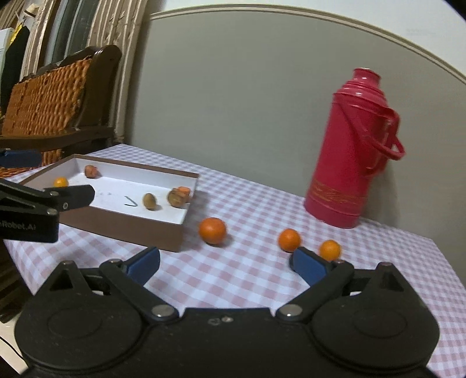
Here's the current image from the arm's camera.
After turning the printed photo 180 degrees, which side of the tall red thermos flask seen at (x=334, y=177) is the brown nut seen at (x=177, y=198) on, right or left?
right
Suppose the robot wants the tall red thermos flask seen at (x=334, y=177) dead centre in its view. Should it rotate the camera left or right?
right
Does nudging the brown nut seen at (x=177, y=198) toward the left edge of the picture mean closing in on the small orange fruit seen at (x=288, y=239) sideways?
no
